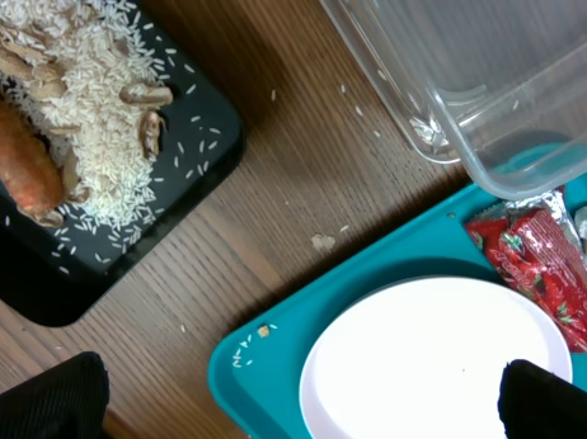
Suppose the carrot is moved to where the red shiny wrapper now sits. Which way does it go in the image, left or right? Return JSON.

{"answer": "right"}

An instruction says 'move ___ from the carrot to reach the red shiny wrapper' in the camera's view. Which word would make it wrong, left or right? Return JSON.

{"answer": "left"}

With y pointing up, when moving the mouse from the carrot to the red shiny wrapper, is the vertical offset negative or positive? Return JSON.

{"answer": "negative"}

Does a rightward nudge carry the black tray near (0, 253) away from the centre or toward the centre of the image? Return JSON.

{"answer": "toward the centre"}

